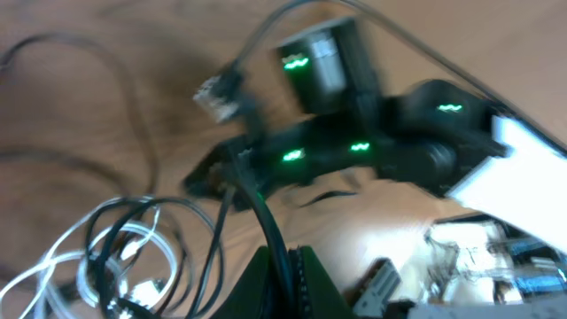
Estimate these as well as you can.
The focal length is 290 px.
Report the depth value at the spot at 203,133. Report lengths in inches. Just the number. 19.3
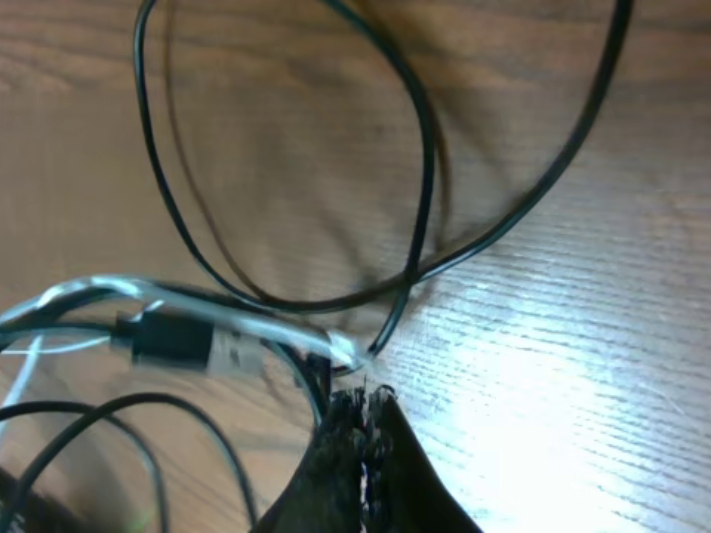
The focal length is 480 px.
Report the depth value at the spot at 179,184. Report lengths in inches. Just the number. 10.5
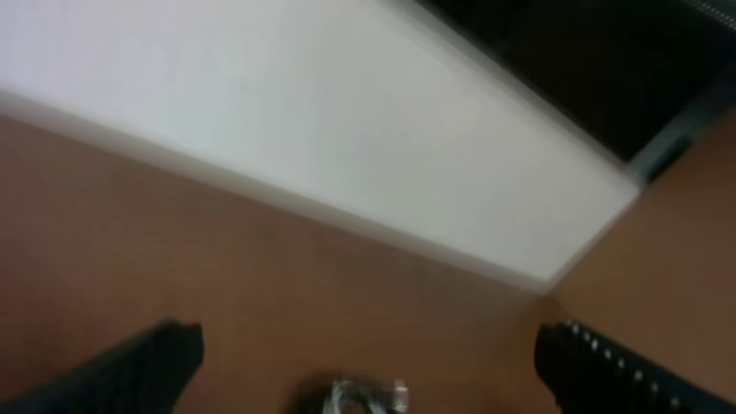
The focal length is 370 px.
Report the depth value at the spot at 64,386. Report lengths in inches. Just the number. 2.4
